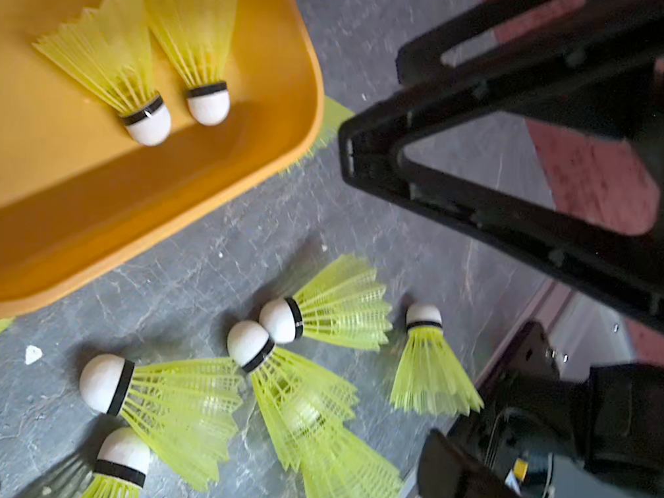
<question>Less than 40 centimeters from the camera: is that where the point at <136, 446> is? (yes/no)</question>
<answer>yes</answer>
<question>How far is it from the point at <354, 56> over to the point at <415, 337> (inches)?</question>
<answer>9.1 inches</answer>
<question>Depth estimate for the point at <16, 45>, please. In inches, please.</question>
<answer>7.7 inches</answer>
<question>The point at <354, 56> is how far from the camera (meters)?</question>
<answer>0.407 meters</answer>
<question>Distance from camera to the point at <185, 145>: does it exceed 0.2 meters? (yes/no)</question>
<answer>yes</answer>
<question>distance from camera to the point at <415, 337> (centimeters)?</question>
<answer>40.1 centimeters</answer>
